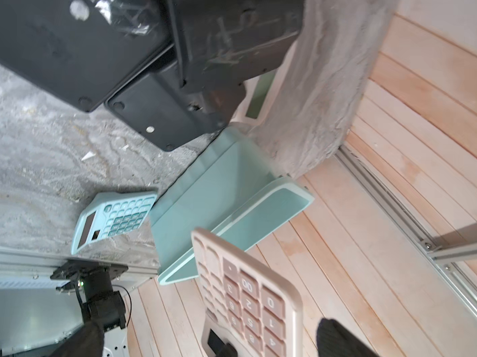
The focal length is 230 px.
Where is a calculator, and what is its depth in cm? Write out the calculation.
Pixel: (115, 213)
Edge pixels: (75, 228), (156, 195)
Span in the image = sqrt((156 - 75)^2 + (228 - 195)^2) = 87 px
Physical span: about 14.2 cm
Distance from the camera = focal length * physical span / span in the image = 230 * 14.2 / 87 = 37.5 cm
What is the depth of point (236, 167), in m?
0.346
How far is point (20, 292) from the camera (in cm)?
50.5
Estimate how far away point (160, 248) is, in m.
0.422
